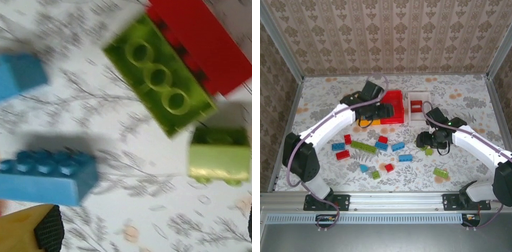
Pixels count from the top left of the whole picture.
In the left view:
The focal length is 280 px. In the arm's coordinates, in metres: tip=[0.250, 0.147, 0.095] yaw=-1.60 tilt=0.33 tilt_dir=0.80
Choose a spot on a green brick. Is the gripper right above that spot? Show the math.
Green brick: pixel (158, 76)
Spot straight below the gripper: (187, 136)
Offset right in the picture ≈ -0.013 m
Offset up in the picture ≈ 0.040 m
Picture right, in the arm's axes = (cos(yaw), sin(yaw)) = (cos(-1.60), sin(-1.60)) = (-0.029, -1.000)
Picture up, in the arm's axes = (-sin(yaw), cos(yaw)) = (1.000, -0.029)
Move = offset right × picture right + offset up × picture up = -0.013 × (-0.029, -1.000) + 0.040 × (1.000, -0.029) = (0.040, 0.012) m
New position = tip + move = (0.250, 0.147) + (0.040, 0.012) = (0.290, 0.159) m
Length of the move = √(0.040² + 0.012²) = 0.042 m
Lined up (within 0.02 m)? 0.042 ≥ 0.02, so no
